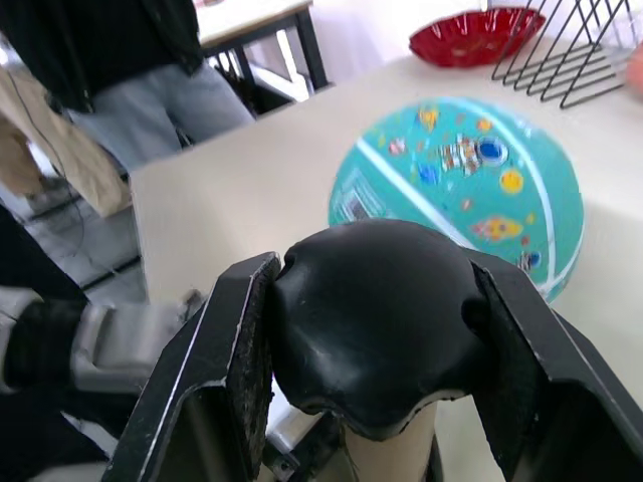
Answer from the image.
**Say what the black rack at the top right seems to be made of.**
It seems to be made of metal wire.

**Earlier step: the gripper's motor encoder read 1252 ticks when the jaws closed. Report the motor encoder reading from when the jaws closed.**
The encoder read 1252 ticks when the jaws closed.

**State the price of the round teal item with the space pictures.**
Can't tell from the photo.

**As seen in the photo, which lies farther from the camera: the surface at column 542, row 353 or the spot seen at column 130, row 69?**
the spot seen at column 130, row 69

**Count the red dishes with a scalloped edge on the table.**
There is one red dish with a scalloped edge.

